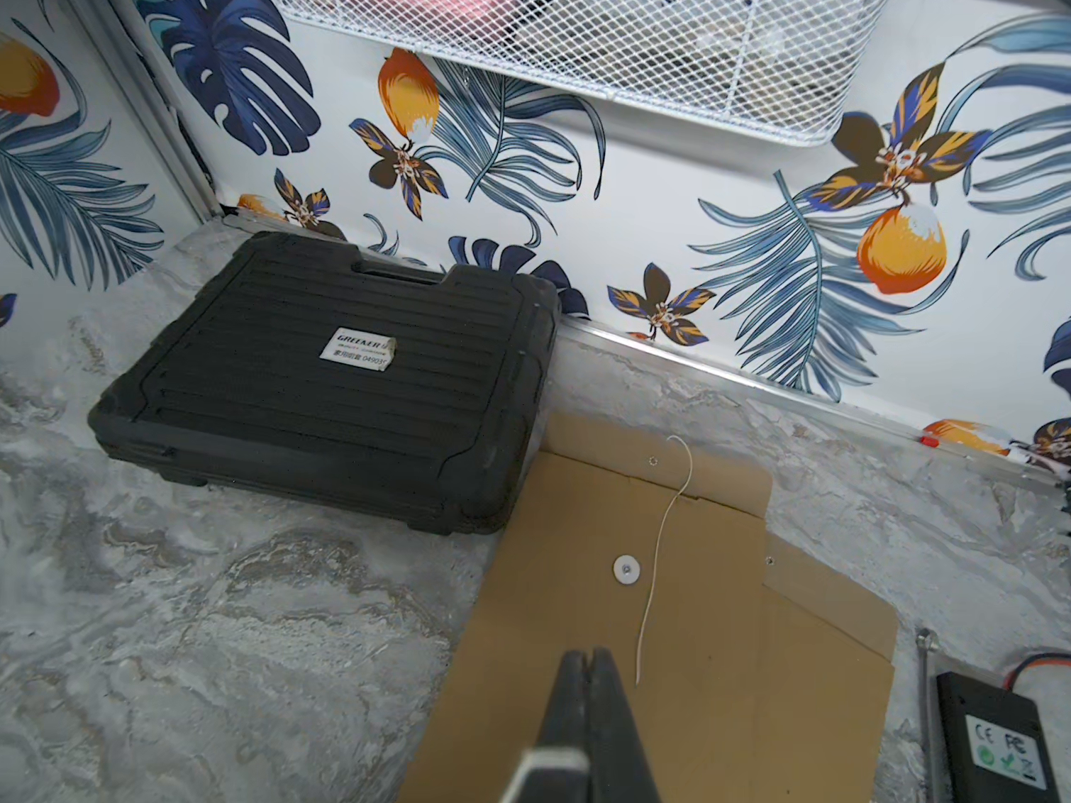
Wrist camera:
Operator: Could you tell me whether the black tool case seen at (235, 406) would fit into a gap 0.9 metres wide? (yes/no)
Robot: yes
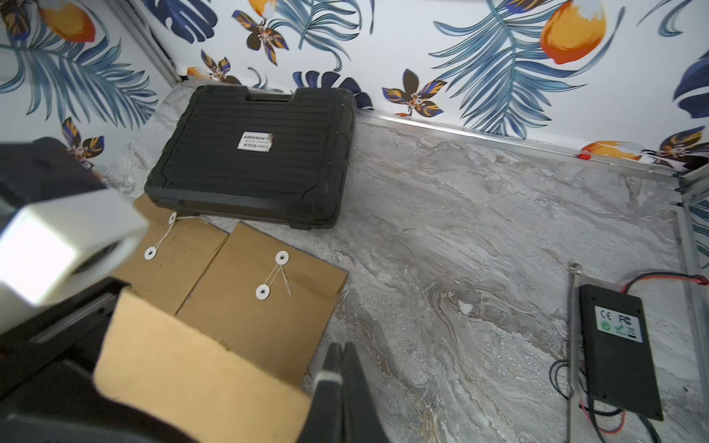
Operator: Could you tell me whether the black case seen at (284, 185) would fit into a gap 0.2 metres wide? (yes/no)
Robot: no
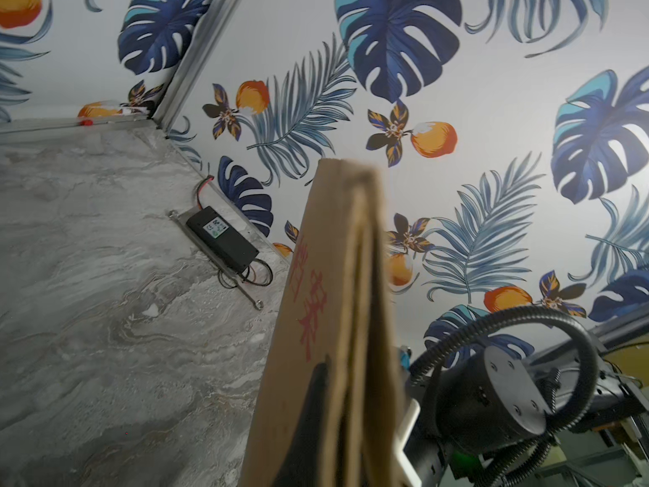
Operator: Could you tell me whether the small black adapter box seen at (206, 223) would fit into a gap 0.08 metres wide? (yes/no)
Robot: yes
